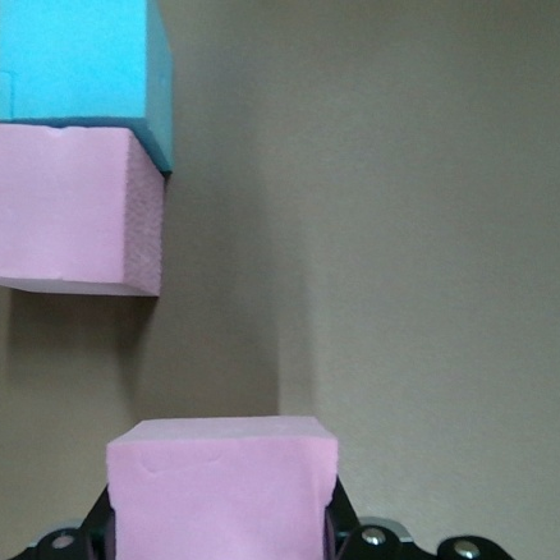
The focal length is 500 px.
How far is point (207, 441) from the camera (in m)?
0.126
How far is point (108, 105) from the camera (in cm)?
18.7
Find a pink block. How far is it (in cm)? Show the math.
Location: (219, 499)
Endpoints: (116, 515), (324, 515)
Size in the image = 324 - 116 = 208 px
Actual size: about 5.3 cm
Depth = focal length * actual size / size in the image = 500 * 5.3 / 208 = 12.7 cm
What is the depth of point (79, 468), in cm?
23.5
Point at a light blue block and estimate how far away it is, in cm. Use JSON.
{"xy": [79, 63], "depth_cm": 18.8}
